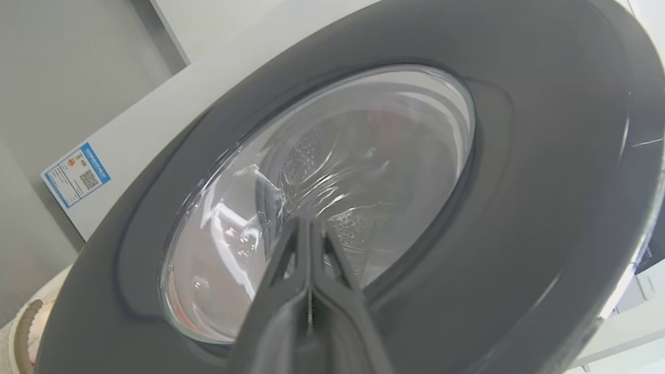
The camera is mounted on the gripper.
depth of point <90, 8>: 31.5 in
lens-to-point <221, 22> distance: 38.0 in
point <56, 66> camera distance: 25.2 in
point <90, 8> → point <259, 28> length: 24.9 in
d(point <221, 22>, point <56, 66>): 17.2 in
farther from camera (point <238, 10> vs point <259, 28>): Point <238, 10>
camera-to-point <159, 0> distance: 38.4 in
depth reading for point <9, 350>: 11.9 in
